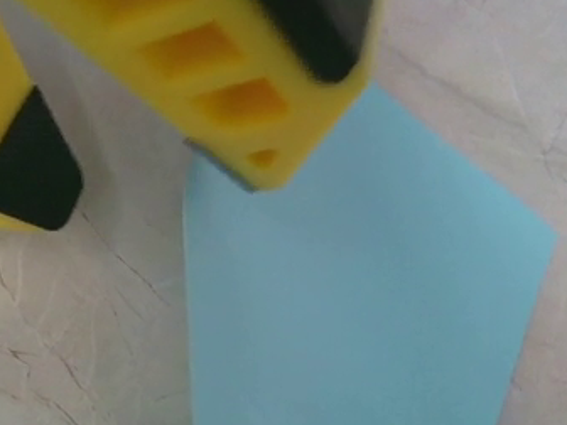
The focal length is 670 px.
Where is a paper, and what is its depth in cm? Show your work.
Pixel: (361, 295)
Opposite edges: (188, 263), (514, 362)
Apparent span = √((514 - 188)² + (362 - 263)²) = 341 px
Actual span ≈ 8.5 cm
Distance = focal length · actual span / apparent span = 670 · 8.5 / 341 = 16.7 cm
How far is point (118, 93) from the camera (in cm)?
16.7
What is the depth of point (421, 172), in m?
0.179
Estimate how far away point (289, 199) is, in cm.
16.6
